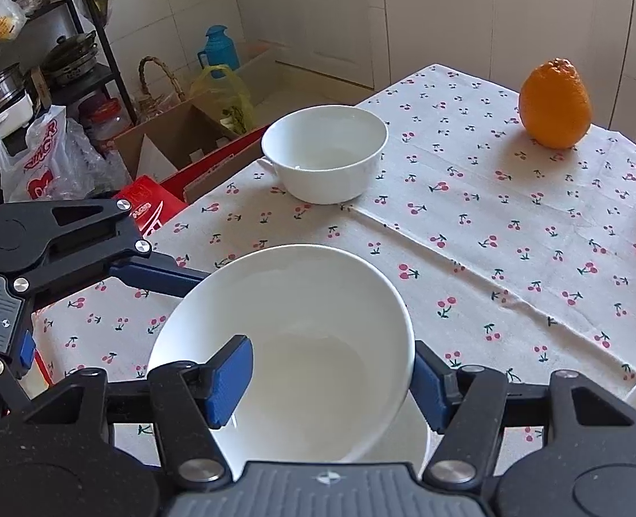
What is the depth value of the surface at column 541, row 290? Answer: 288mm
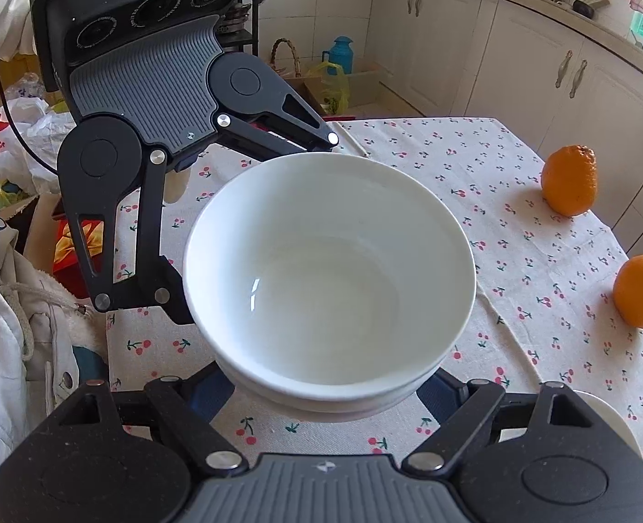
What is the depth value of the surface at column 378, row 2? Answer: 1446mm
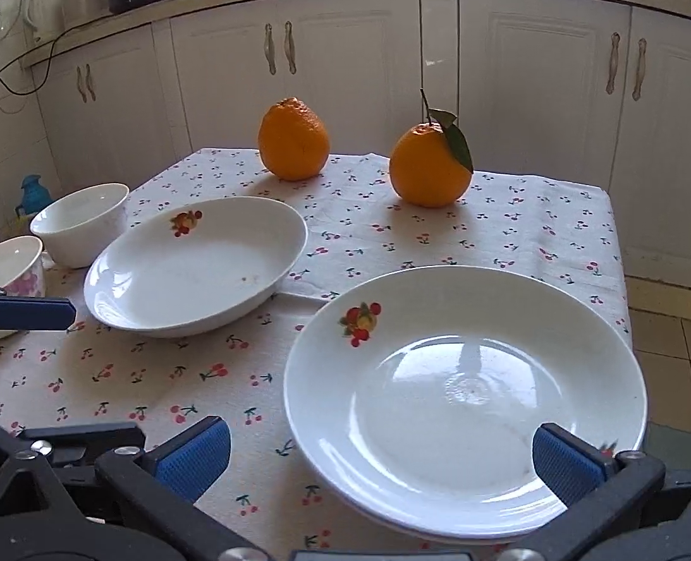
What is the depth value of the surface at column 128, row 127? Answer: 1489mm
